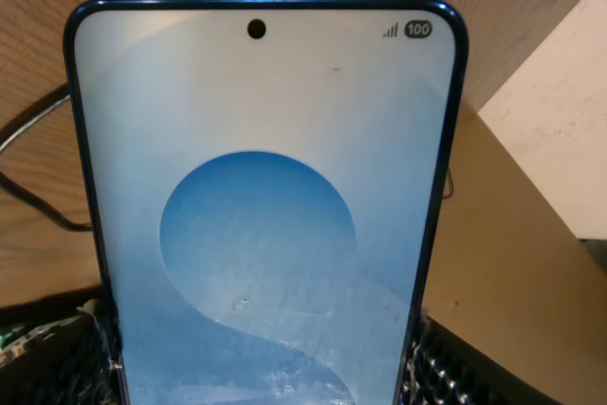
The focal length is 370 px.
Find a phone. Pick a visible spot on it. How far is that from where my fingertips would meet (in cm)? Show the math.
Where the fingertips would meet: at (260, 332), depth ≈ 9.5 cm
Phone: at (266, 108), depth ≈ 7.2 cm
Forward = object depth - fingertip depth = 7.2 - 9.5 = -2.3 cm
Right of the fingertips ≈ 0.2 cm
Down from the fingertips ≈ -5.2 cm
Distance = sqrt(forward^2 + right^2 + down^2) = sqrt((-2.3)^2 + 0.2^2 + (-5.2)^2) = 5.7 cm
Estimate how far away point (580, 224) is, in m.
0.759
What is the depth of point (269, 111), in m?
0.072
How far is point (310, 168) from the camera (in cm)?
7.6
